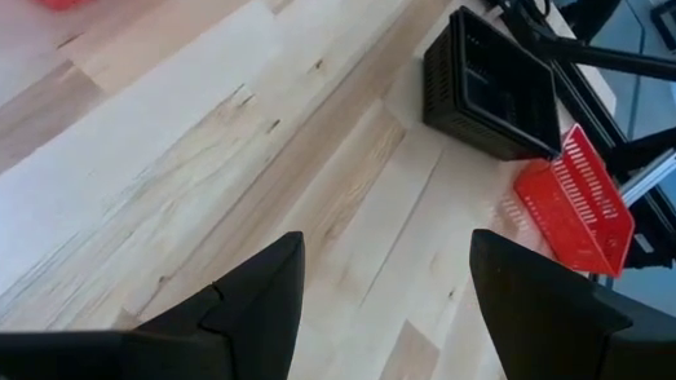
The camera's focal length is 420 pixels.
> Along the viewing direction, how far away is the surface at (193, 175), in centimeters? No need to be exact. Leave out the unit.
27
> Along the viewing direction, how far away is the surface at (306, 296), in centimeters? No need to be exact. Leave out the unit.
30
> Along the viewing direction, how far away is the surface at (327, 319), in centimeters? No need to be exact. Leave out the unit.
30
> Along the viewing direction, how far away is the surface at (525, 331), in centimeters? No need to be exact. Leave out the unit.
8
